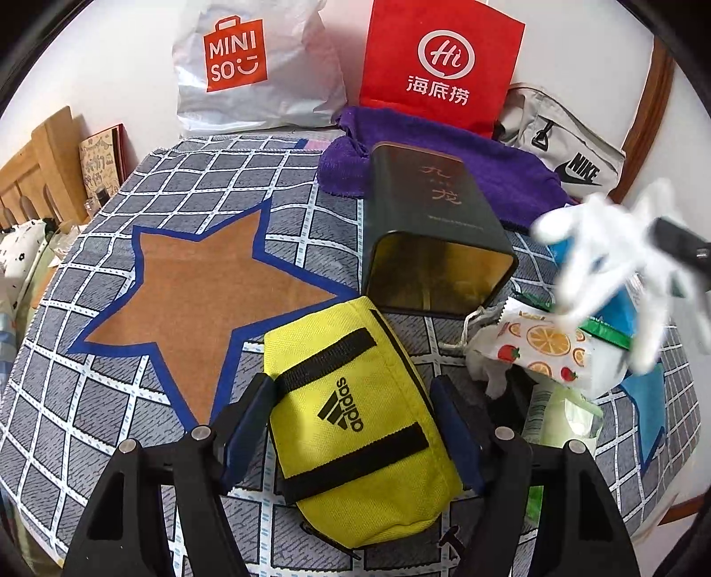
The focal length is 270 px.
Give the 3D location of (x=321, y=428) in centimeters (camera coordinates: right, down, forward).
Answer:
(-1.2, 4.7, 10.0)

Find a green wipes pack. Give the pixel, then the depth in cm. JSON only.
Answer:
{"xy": [565, 417], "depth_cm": 10.3}

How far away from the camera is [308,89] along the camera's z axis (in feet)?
0.874

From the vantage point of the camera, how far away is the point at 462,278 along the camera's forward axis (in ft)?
0.456

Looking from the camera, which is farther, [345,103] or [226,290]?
[345,103]

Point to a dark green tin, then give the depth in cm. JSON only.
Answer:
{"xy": [427, 231], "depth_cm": 11.8}

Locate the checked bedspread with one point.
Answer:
(111, 400)

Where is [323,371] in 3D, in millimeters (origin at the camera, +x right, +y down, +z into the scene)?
(-12, 26, 112)

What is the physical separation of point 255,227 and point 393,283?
11.4 cm

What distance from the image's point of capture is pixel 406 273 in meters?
0.139

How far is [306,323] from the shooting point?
127 mm

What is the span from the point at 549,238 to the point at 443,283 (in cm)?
6.5

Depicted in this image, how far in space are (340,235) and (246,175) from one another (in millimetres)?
134

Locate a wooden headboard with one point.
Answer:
[40,156]

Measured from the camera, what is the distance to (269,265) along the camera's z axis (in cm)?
17.0

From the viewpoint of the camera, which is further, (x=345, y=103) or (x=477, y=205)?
(x=345, y=103)

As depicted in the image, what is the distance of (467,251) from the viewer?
0.122m

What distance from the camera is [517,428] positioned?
0.124 m

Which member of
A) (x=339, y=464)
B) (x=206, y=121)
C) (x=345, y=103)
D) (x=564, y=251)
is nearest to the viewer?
(x=339, y=464)

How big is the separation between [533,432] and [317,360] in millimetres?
115

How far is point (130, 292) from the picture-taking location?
0.471ft
